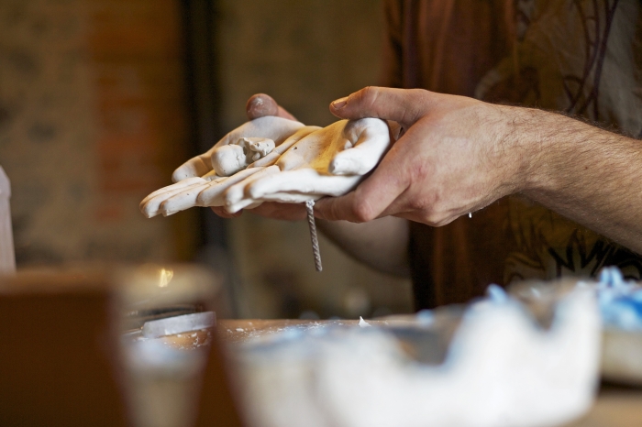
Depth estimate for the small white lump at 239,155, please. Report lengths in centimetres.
I'd say 51.4 centimetres.
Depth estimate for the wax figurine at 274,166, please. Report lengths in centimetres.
I'd say 46.2 centimetres.
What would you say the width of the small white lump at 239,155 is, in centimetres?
1.8 centimetres, roughly.
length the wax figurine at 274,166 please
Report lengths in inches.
I'd put the wax figurine at 274,166 at 6.0 inches.
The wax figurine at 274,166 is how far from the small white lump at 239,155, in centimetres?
5.8 centimetres
